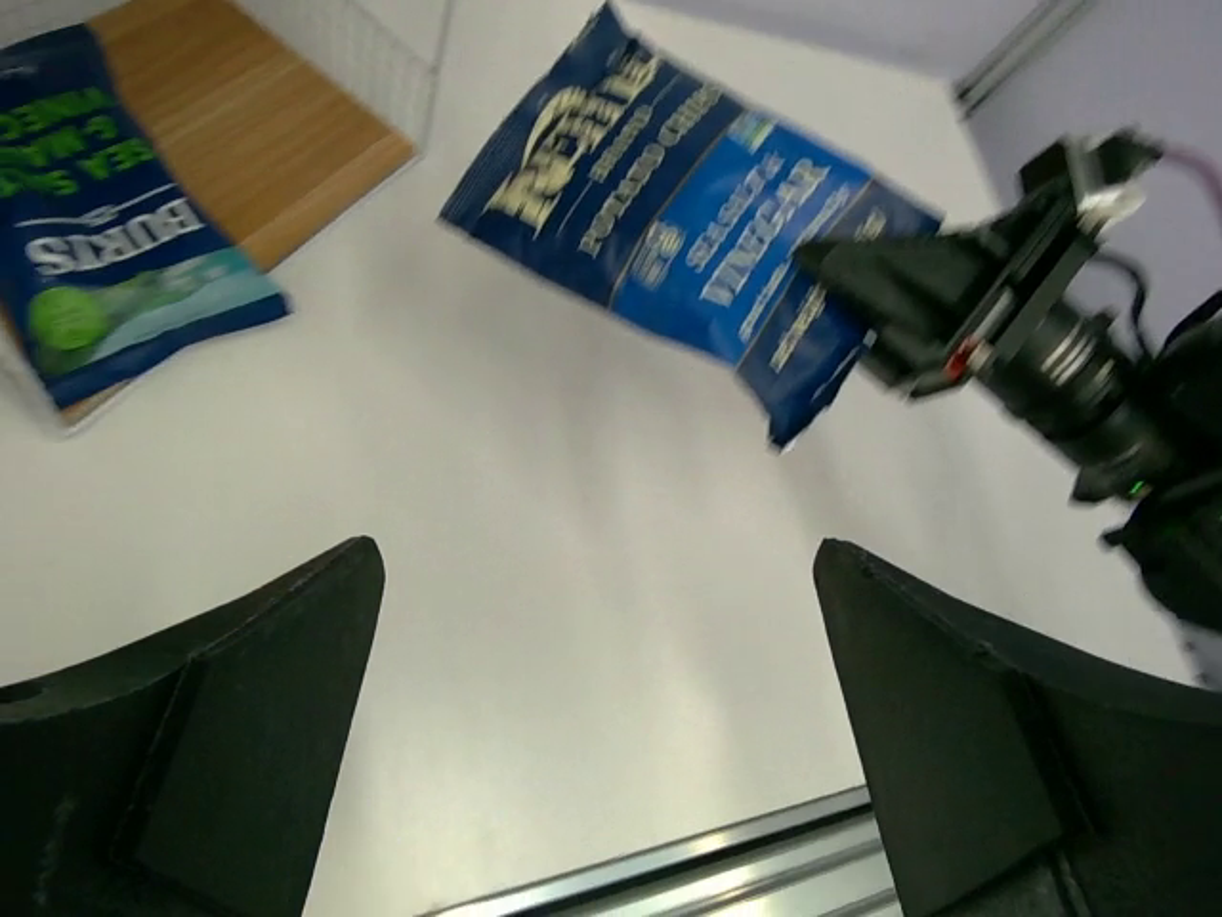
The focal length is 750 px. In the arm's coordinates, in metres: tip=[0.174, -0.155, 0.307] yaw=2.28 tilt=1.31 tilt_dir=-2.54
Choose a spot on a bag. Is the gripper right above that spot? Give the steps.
Bag: at (659, 199)
Where the gripper would land: (387, 709)
Error right in the image: about 0.062 m
Error up in the image: about 0.203 m
Image right, in the arm's axes = (cos(yaw), sin(yaw)) = (cos(2.28), sin(2.28)) = (-0.651, 0.759)
Image up, in the arm's axes = (-sin(yaw), cos(yaw)) = (-0.759, -0.651)
Move = error right * image right + error up * image up = 0.062 * (-0.651, 0.759) + 0.203 * (-0.759, -0.651) = (-0.194, -0.085) m
Goal = tip + move = (0.174, -0.155) + (-0.194, -0.085) = (-0.020, -0.240) m
Length of the move = sqrt((-0.194)^2 + (-0.085)^2) = 0.212 m
Lined up (within 0.02 m)? 0.212 >= 0.02, so no
